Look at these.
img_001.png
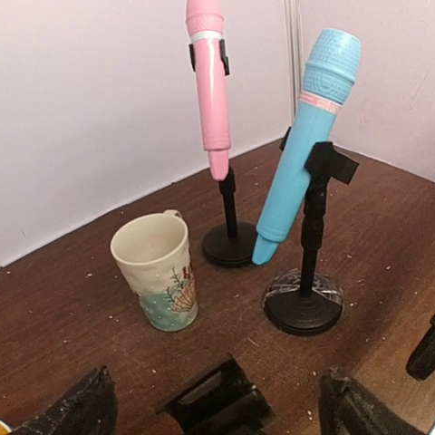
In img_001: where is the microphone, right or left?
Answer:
right
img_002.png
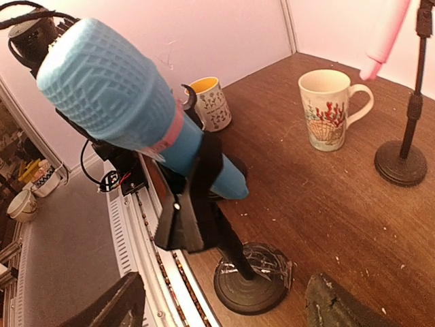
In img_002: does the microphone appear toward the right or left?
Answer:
left
